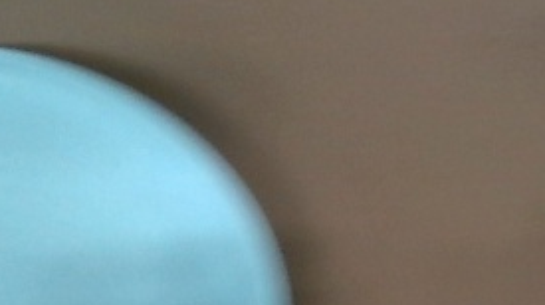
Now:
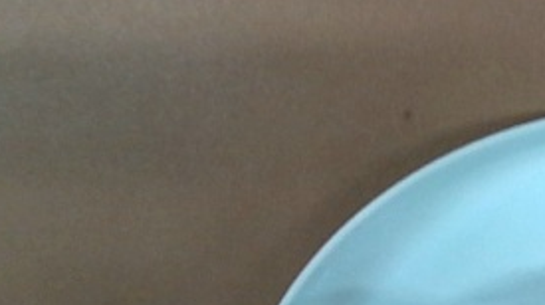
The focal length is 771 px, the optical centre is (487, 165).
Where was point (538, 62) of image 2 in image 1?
out of view
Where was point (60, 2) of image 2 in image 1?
out of view
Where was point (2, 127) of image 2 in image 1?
out of view
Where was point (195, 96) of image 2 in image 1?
out of view
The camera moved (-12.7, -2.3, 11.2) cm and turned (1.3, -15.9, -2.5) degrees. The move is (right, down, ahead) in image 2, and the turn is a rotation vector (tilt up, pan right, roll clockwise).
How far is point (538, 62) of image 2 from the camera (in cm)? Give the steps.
Match in image 1: out of view, so can't triangulate
Estimated depth ≈ 16.4 cm
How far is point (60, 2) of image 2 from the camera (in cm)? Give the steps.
Match in image 1: out of view, so can't triangulate
Estimated depth ≈ 16.8 cm
